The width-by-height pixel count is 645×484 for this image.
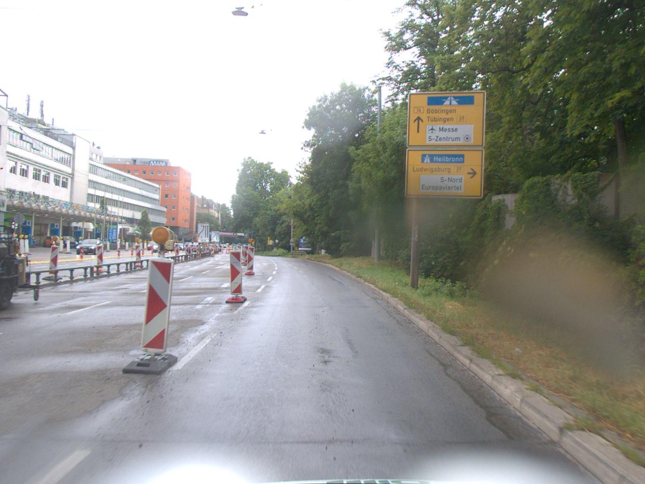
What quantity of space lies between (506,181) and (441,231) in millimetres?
5468

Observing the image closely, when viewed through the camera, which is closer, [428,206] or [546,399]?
[546,399]

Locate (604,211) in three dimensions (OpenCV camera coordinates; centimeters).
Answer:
(691, -71, 1574)

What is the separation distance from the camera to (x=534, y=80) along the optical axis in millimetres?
12628

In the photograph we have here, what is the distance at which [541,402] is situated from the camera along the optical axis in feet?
19.1

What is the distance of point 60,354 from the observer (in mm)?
8951

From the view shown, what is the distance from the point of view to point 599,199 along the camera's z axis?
15.7 metres

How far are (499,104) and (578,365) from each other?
633 inches

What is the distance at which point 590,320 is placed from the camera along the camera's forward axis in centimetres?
1389

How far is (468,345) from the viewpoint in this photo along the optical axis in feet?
29.3

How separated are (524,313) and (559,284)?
1.01m

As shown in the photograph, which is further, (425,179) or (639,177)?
(425,179)

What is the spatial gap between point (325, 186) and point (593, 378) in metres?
47.6

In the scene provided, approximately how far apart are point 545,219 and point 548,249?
1257mm

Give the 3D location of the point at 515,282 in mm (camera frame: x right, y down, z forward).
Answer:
(4681, 923, 15654)

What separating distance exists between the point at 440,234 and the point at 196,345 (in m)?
17.6

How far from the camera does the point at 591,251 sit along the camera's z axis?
47.8 ft

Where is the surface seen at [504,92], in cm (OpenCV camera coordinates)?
(632, -494, 2246)

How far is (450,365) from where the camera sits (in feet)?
26.9

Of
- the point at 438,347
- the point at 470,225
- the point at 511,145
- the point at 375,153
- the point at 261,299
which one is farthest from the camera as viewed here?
the point at 375,153

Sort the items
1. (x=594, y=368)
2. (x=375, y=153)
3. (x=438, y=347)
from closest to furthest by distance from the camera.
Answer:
(x=594, y=368), (x=438, y=347), (x=375, y=153)

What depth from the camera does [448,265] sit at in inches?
1001

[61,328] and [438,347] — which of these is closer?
[438,347]
